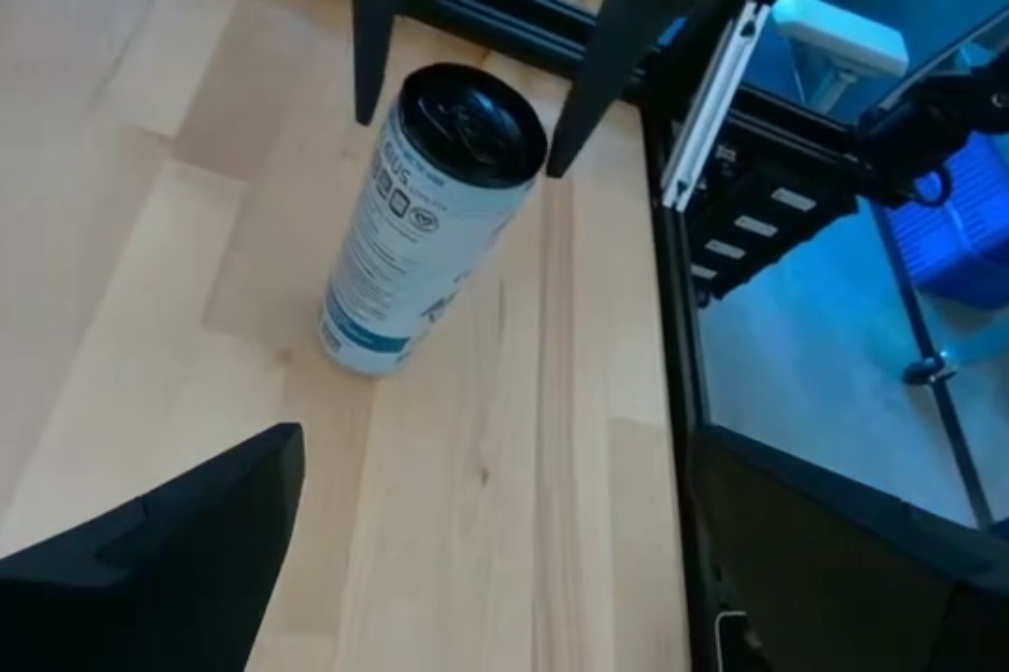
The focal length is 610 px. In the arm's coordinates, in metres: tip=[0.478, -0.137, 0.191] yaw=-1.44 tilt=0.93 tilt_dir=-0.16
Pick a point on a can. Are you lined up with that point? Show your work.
Can: pixel (430, 215)
Going straight down, the gripper lands at: (308, 593)
Offset right in the image ≈ 0.008 m
Offset up in the image ≈ 0.105 m
Image right, in the arm's axes = (cos(yaw), sin(yaw)) = (cos(-1.44), sin(-1.44)) = (0.130, -0.991)
Image up, in the arm's axes = (-sin(yaw), cos(yaw)) = (0.991, 0.130)
Move = offset right × image right + offset up × image up = 0.008 × (0.130, -0.991) + 0.105 × (0.991, 0.130) = (0.105, 0.006) m
Goal = tip + move = (0.478, -0.137) + (0.105, 0.006) = (0.583, -0.131) m
Length of the move = √(0.105² + 0.006²) = 0.105 m
Lined up (within 0.02 m)? 0.105 ≥ 0.02, so no
